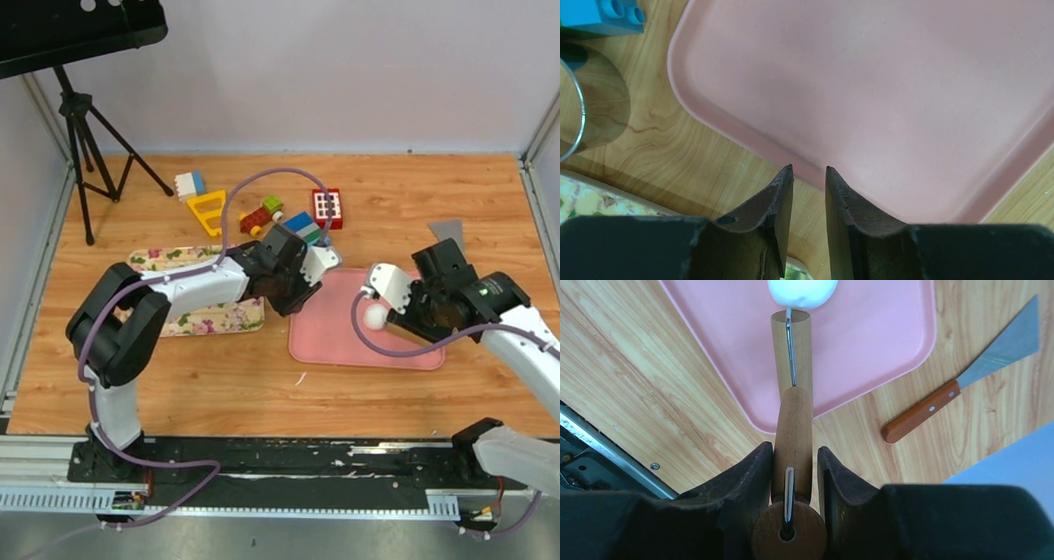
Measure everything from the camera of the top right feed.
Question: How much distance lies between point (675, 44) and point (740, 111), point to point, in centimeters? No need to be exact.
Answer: About 5cm.

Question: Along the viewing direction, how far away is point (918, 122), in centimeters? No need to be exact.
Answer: About 16cm.

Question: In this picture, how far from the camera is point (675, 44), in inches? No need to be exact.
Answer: About 6in.

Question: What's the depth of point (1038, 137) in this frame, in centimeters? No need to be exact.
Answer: About 16cm.

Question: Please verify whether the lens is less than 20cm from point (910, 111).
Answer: Yep.

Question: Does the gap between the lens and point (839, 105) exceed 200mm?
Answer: Nope.

